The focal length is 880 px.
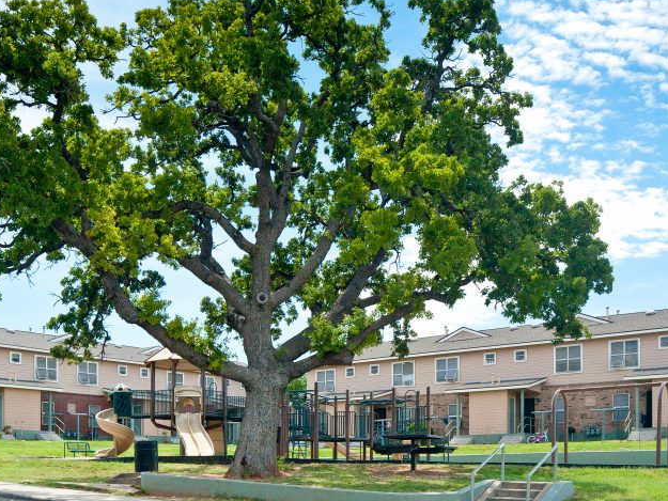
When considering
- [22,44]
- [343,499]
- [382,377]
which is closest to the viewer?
[343,499]

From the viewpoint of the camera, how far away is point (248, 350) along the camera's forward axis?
78.4 ft

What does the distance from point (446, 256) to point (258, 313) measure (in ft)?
18.7

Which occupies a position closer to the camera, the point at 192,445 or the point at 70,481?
the point at 70,481

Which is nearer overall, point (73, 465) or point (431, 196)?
point (431, 196)

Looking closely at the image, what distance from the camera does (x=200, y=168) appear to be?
1019 inches

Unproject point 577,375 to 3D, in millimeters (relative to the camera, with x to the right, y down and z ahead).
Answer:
(12860, 6616, 46875)

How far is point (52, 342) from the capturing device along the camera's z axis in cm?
5974

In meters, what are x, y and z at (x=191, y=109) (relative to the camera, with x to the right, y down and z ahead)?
(-3.71, -3.68, 22.84)

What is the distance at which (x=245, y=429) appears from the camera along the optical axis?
23157 mm

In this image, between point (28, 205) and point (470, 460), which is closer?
point (28, 205)

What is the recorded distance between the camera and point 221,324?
1014 inches

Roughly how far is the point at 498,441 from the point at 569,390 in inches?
995

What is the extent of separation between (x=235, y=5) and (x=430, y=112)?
248 inches

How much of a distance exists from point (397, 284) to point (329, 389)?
36.6m

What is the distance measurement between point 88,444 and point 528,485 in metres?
27.2

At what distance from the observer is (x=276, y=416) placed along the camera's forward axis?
23325mm

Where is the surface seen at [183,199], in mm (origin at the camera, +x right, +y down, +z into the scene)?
(-4011, -1365, 23219)

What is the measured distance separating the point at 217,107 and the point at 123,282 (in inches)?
254

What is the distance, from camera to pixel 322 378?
192 feet

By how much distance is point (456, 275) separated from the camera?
2335cm

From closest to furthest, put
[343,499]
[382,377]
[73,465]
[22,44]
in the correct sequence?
1. [343,499]
2. [22,44]
3. [73,465]
4. [382,377]

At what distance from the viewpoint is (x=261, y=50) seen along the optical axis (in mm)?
21933
